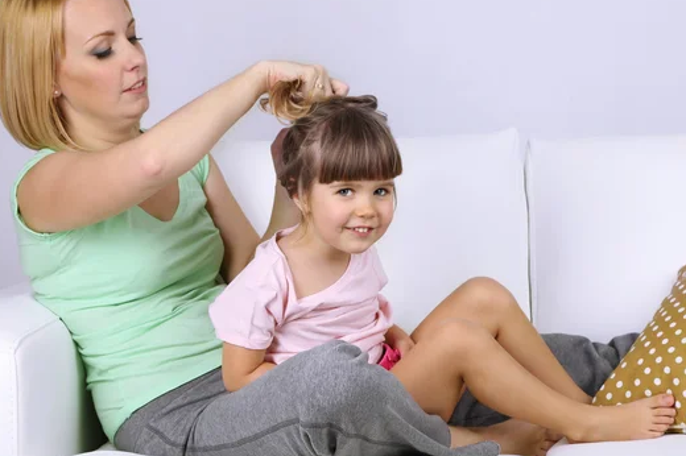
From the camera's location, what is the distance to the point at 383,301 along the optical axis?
2038mm

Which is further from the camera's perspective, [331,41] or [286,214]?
[331,41]

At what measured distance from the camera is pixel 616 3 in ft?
10.1

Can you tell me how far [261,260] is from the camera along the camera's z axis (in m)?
1.87

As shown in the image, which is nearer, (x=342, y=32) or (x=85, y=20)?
(x=85, y=20)

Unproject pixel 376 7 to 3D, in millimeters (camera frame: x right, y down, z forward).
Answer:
(91, -600, 3126)

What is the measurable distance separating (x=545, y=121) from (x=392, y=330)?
4.30 feet

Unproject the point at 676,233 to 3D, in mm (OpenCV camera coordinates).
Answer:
(650, 12, 2247)

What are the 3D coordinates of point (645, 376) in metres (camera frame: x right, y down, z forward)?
(0.51, 0.25, 1.93)

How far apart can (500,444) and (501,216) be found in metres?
0.53

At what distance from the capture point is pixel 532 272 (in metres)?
2.32

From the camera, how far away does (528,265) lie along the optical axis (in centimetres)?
231

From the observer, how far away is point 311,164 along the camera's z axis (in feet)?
6.00

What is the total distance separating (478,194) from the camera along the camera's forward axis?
2302 mm

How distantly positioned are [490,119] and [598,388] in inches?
48.3

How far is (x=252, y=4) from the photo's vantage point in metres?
3.16

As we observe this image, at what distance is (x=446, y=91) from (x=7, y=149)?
131 cm

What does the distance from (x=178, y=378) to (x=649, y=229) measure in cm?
97

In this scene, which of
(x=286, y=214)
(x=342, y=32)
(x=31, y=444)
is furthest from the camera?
(x=342, y=32)

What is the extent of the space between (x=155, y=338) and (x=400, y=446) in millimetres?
519

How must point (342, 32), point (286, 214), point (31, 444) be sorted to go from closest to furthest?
1. point (31, 444)
2. point (286, 214)
3. point (342, 32)

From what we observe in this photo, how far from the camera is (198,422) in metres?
1.79

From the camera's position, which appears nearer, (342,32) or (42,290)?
(42,290)
